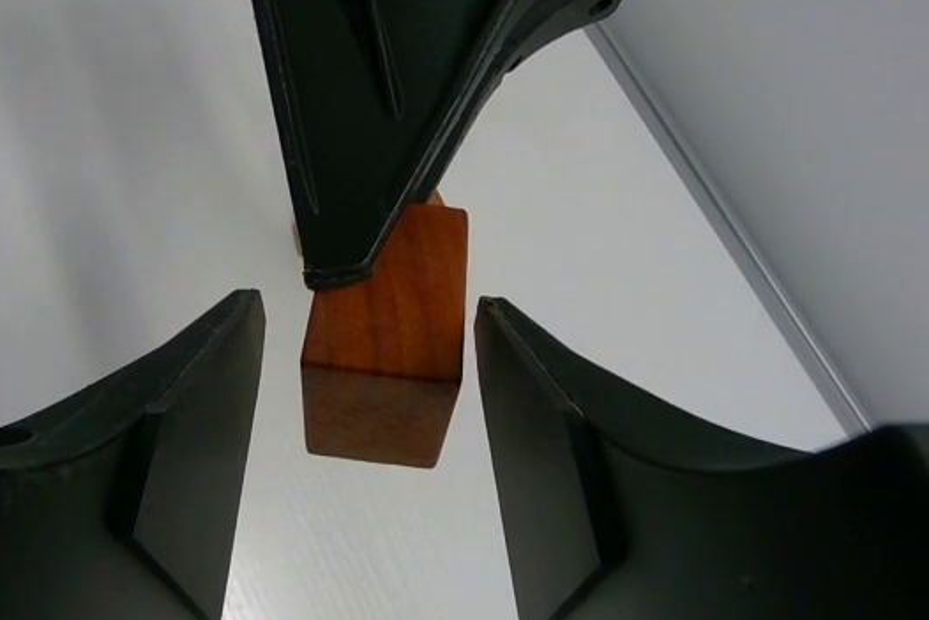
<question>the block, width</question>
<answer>0.029 m</answer>
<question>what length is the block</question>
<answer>0.051 m</answer>
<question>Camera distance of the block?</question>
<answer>0.129 m</answer>
